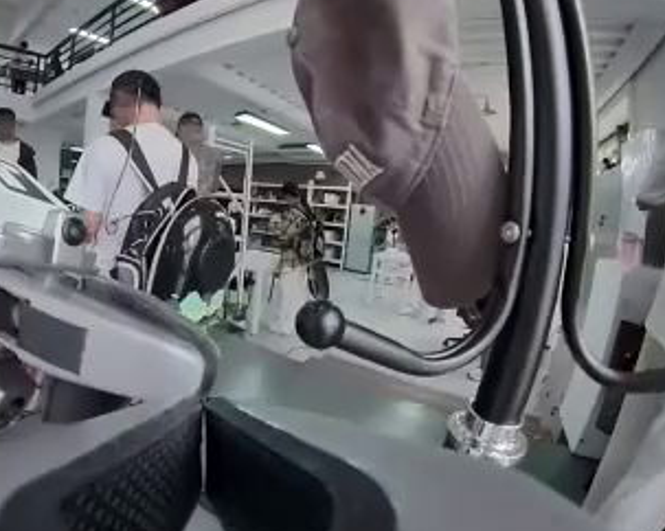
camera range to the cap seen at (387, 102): 17.6 cm
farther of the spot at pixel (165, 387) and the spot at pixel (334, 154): the spot at pixel (334, 154)
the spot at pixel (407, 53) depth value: 16.4 cm
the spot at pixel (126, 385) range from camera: 9.9 cm
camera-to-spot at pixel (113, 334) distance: 9.8 cm
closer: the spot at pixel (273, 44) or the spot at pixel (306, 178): the spot at pixel (273, 44)
